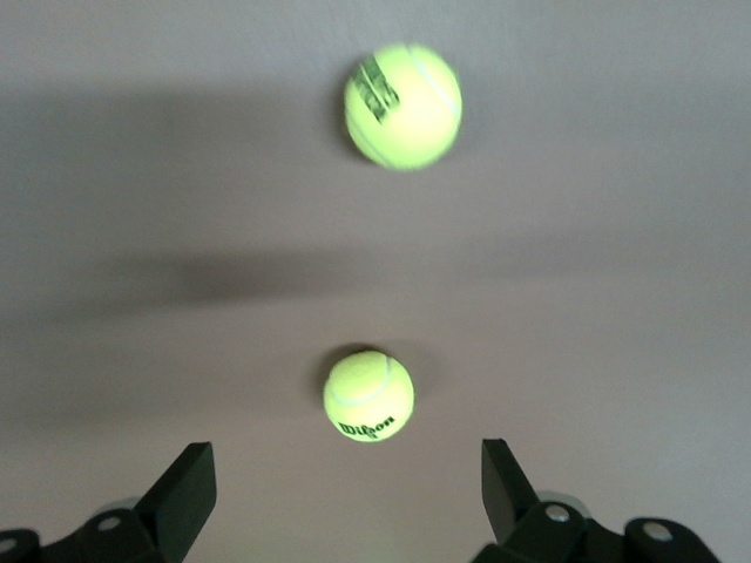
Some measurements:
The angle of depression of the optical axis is 63 deg.
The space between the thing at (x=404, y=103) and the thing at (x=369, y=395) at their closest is 5.6 inches.
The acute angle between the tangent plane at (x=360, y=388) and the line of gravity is 40 deg.
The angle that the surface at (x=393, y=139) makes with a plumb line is 66 deg.
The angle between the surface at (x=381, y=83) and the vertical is 48 deg.
